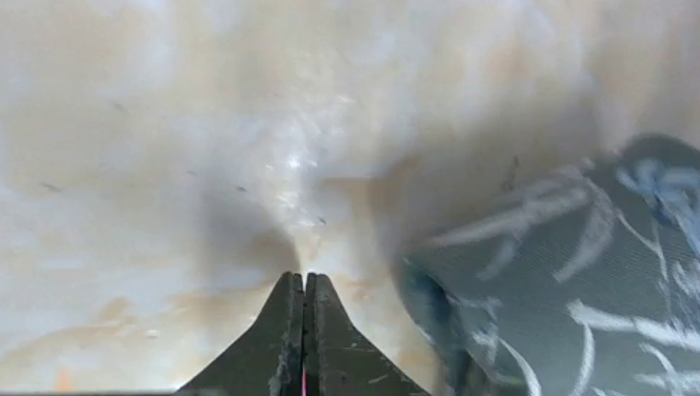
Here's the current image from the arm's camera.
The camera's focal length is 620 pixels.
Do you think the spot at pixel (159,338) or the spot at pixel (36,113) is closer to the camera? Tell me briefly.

The spot at pixel (36,113).

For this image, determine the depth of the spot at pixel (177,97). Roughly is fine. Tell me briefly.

Around 0.13 meters.

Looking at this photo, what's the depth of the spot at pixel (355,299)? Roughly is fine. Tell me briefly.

Somewhere near 0.17 meters.

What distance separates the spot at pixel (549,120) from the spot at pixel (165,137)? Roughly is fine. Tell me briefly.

~0.10 meters

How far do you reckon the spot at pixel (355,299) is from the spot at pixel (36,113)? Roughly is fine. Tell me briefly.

About 0.09 meters.

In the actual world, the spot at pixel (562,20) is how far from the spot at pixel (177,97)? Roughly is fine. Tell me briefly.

Close to 0.10 meters.

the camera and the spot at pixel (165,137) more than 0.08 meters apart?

yes

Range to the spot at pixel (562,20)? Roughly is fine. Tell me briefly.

Maybe 0.17 meters.

